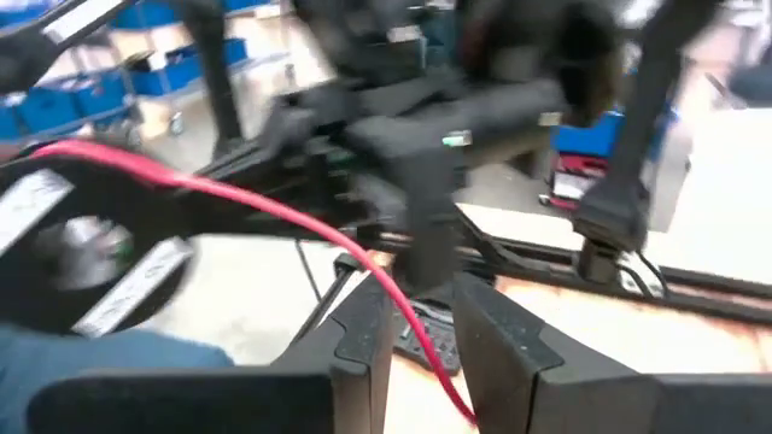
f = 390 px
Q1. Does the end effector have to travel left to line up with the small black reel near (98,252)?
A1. Yes

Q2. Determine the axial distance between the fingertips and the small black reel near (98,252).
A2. 2.0 cm

